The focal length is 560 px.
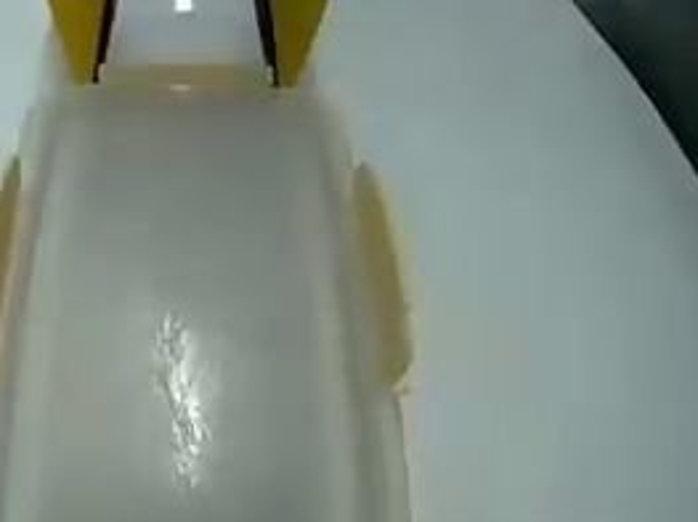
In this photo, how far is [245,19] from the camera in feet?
0.782

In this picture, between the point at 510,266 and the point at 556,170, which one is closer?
the point at 510,266

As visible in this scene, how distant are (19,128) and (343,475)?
0.159m

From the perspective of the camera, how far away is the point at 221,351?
13.2 centimetres

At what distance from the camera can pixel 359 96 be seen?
0.730 ft

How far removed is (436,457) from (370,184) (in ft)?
0.277

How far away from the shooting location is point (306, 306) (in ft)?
0.480

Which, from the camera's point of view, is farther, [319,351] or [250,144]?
[250,144]

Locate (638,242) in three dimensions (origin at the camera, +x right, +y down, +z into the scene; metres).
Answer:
(0.131, -0.015, 0.228)

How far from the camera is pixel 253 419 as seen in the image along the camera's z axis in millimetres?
125

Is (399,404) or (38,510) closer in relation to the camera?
(38,510)

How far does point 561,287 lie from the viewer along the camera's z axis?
19.5cm

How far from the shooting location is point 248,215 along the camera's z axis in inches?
6.18

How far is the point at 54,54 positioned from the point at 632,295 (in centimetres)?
25.0

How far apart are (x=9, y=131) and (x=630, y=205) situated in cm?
26.0

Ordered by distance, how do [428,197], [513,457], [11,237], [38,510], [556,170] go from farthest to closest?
[556,170] → [428,197] → [513,457] → [11,237] → [38,510]

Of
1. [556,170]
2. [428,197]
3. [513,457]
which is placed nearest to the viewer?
[513,457]

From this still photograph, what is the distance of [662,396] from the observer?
0.185 meters

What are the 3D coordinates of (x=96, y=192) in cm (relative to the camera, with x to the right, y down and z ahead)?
(-7.0, -2.2, 14.8)

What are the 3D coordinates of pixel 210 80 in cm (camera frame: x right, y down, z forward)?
(-4.6, -6.8, 19.6)

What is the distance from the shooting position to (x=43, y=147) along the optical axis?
0.156 metres

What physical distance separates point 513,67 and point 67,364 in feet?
0.842

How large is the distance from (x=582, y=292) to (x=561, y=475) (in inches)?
2.79
